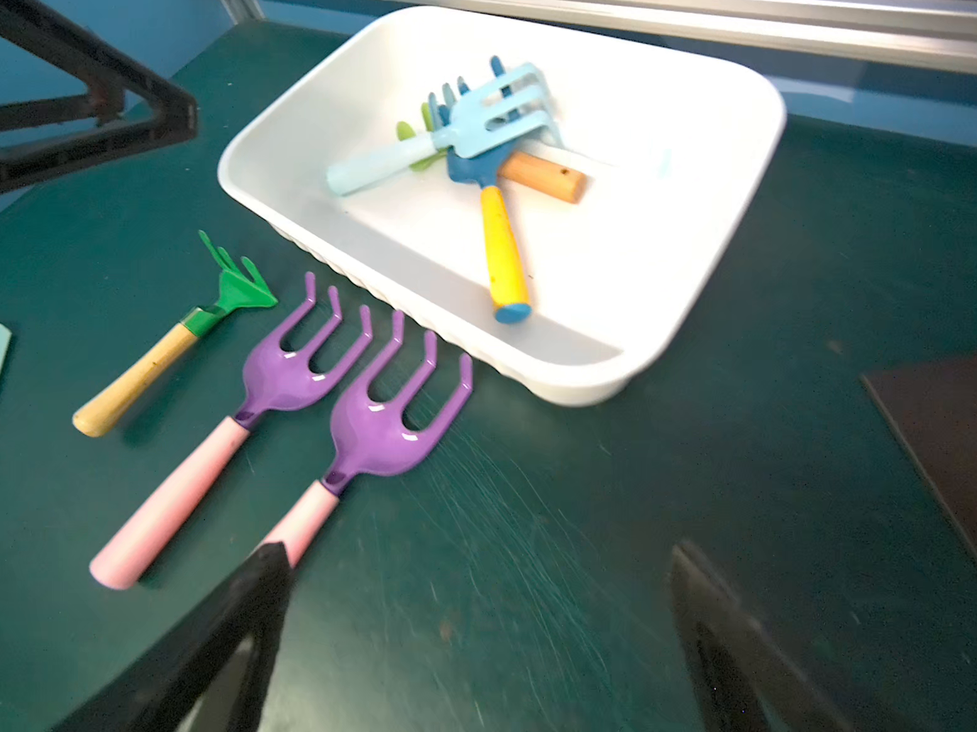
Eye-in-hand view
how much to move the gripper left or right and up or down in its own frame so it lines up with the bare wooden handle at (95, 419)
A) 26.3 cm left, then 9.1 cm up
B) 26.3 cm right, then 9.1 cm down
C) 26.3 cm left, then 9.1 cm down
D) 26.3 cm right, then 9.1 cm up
C
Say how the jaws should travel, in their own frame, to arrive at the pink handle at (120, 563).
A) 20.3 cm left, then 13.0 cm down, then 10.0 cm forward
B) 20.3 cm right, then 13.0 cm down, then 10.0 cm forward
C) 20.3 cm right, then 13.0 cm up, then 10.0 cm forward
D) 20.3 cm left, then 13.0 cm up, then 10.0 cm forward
A
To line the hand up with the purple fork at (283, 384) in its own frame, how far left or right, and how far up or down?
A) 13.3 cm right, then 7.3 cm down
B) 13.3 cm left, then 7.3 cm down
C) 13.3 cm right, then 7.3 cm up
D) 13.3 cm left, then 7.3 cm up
B
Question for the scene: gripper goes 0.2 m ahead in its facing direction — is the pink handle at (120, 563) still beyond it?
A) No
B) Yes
A
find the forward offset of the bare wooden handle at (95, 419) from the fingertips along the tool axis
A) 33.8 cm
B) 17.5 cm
B
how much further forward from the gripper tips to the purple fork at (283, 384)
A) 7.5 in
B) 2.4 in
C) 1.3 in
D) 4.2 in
A
